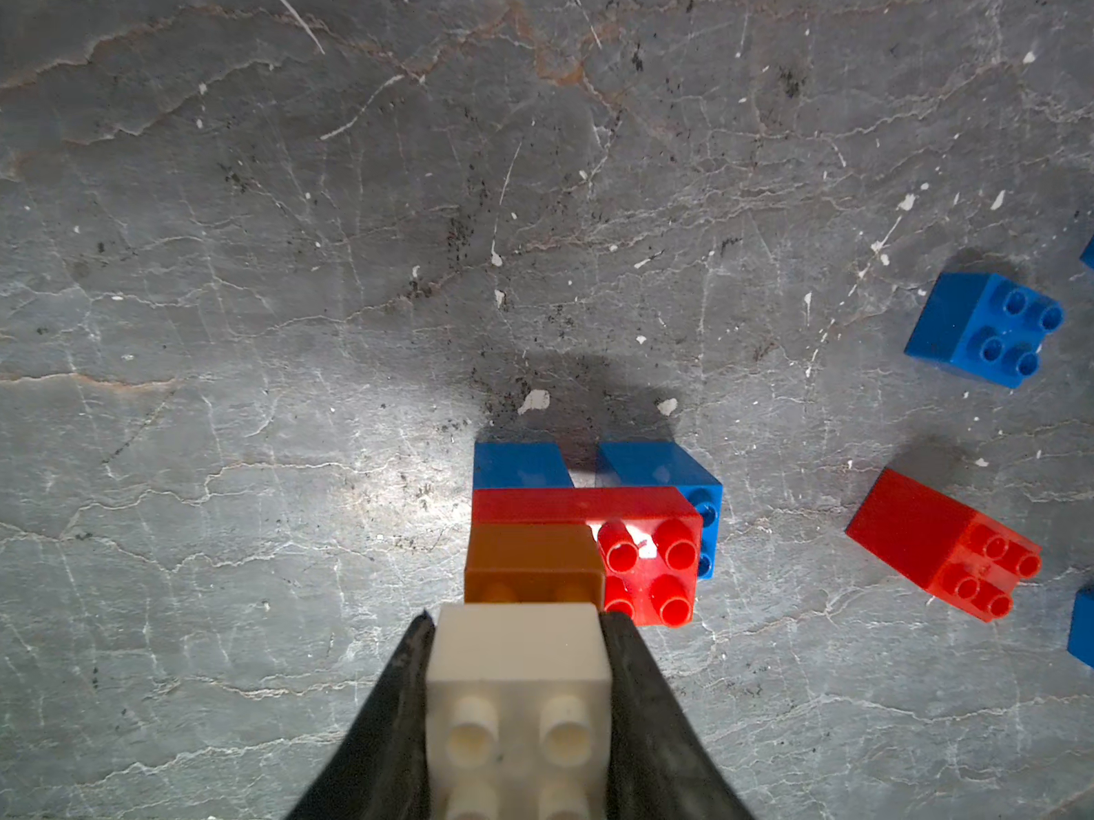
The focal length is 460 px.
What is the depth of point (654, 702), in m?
0.072
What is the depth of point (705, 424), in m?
0.182
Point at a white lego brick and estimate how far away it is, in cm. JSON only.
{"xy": [517, 666], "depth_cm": 7.7}
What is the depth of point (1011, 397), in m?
0.193
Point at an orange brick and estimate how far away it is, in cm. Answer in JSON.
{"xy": [530, 563], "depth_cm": 10.5}
